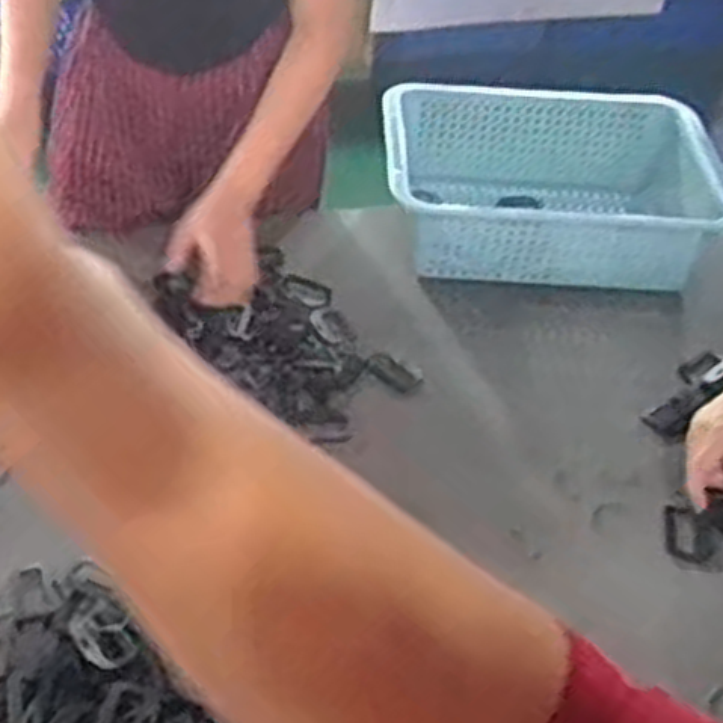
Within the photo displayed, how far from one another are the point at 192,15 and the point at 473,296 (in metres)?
0.44

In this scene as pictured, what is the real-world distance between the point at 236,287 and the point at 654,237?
459mm

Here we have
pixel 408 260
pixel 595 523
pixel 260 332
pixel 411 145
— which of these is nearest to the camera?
pixel 595 523

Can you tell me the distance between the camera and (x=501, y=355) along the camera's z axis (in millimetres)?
1245

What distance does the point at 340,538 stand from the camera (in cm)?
25.8

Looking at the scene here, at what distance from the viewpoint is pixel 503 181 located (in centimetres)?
151.6

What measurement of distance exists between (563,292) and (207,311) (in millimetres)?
418

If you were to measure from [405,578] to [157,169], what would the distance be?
1065mm

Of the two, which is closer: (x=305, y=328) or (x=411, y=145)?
(x=305, y=328)

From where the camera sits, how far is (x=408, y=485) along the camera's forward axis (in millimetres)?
1130

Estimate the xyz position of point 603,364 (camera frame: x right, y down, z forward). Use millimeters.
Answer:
(256, 2, 1266)

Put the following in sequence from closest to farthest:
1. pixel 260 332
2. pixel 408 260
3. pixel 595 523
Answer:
pixel 595 523 → pixel 260 332 → pixel 408 260

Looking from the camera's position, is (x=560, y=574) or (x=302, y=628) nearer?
(x=302, y=628)

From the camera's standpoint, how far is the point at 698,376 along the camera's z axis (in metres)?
1.25

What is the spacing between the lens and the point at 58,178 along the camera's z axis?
4.334 feet

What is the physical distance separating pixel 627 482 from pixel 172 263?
1.697ft

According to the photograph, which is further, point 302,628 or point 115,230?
point 115,230

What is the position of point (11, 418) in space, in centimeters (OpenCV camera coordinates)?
(-6.0, 1.0, 19.3)

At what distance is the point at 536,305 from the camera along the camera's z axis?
131.5cm

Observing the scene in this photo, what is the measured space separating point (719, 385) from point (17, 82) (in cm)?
82.5

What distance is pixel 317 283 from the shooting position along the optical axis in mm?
1315

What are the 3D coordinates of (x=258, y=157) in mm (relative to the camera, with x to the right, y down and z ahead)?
(-112, -222, 1240)

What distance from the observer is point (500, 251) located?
4.376 feet
